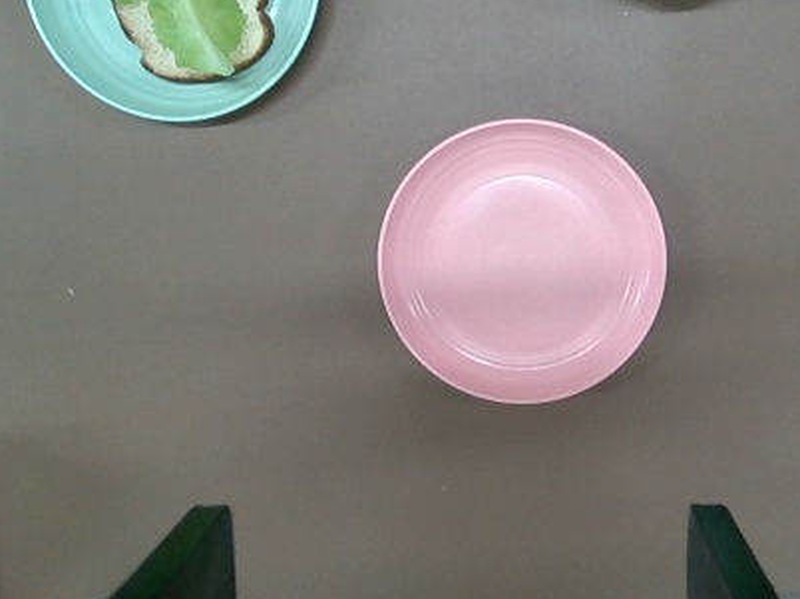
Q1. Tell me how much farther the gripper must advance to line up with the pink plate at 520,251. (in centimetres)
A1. 39.0 cm more.

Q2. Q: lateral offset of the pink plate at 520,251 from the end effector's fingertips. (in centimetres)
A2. Around 1.6 cm to the right.

